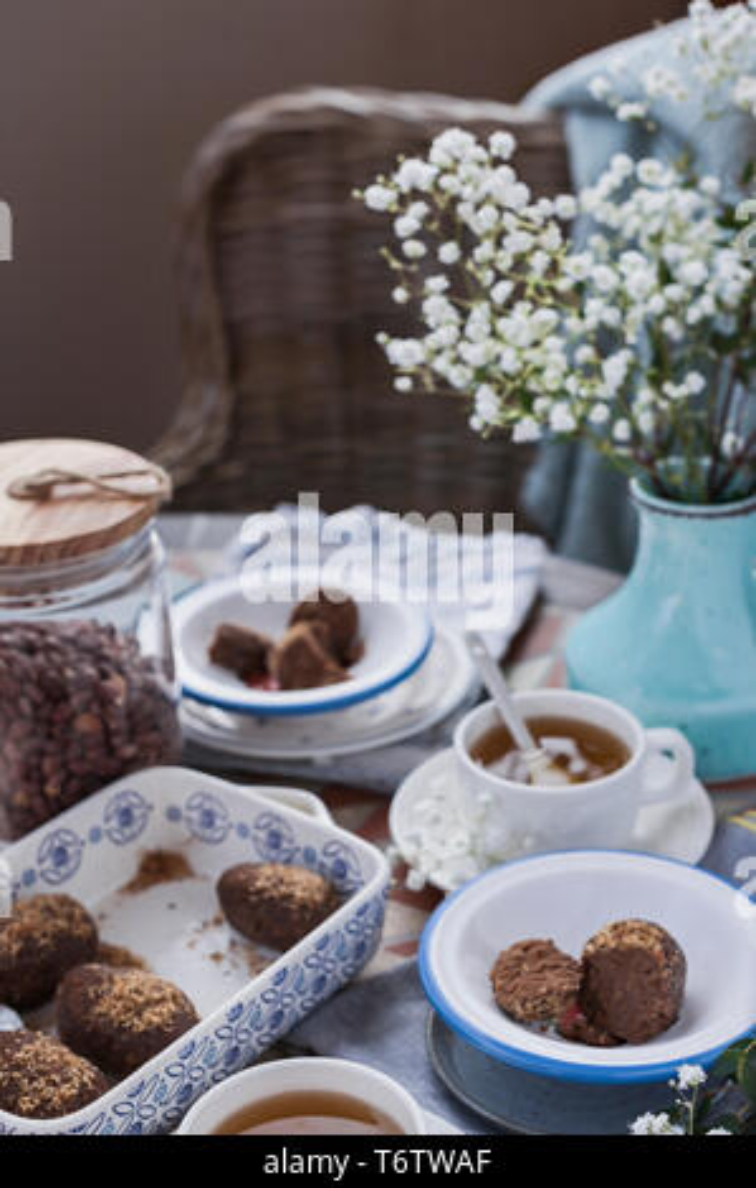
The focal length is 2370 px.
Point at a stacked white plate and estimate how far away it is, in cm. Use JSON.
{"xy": [327, 714], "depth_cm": 127.8}
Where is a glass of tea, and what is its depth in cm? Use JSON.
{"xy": [307, 1103], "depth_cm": 94.9}
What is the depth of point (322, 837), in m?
1.117
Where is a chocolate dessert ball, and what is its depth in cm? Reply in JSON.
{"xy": [120, 1014], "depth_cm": 101.4}
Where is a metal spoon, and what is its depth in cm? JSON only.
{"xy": [512, 716], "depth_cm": 116.5}
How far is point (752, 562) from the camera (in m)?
1.203
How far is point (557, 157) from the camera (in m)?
1.691
